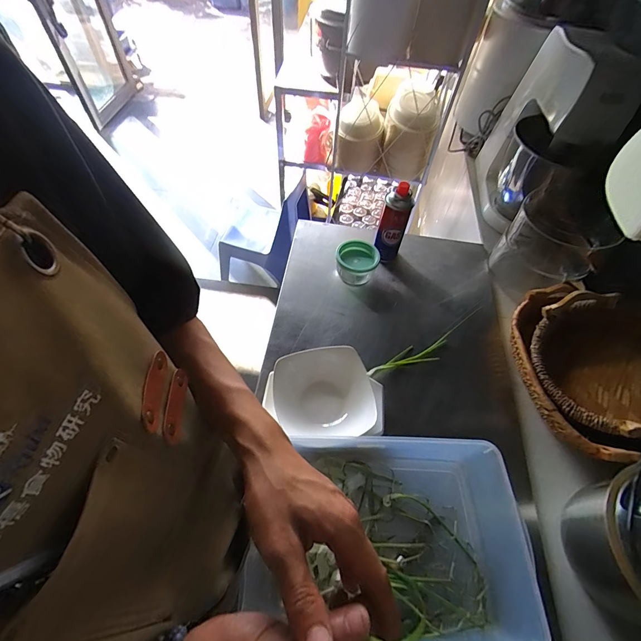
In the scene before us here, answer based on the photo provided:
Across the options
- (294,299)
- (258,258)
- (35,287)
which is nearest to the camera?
(35,287)

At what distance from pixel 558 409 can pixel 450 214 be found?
1.21 metres

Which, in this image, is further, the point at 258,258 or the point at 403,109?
the point at 258,258

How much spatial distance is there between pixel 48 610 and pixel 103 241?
0.705 feet

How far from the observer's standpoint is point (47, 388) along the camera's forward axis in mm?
173

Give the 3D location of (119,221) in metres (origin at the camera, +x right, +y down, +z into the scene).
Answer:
(-0.147, -0.072, 0.245)

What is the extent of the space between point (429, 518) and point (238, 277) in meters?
1.76

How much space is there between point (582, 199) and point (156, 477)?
982mm

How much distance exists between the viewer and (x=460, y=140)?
4.014 feet

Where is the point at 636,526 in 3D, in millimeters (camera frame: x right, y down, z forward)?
(429, 280, 457)

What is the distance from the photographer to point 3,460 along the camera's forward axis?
15.6 cm

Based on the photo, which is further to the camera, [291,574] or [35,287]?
[291,574]

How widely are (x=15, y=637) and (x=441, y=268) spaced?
0.90m

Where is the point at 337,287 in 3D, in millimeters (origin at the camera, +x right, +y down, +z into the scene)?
(42, -82, 831)

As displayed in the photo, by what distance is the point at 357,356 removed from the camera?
61.4 cm

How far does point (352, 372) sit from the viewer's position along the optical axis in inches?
24.23

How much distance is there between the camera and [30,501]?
173 mm

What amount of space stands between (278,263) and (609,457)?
4.664ft

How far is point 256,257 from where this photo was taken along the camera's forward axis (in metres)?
1.73

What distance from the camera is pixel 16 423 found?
0.523 feet

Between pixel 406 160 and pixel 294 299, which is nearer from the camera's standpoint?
pixel 294 299

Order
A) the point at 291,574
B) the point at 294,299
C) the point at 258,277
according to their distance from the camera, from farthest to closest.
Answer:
the point at 258,277
the point at 294,299
the point at 291,574

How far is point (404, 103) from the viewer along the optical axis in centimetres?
111.8
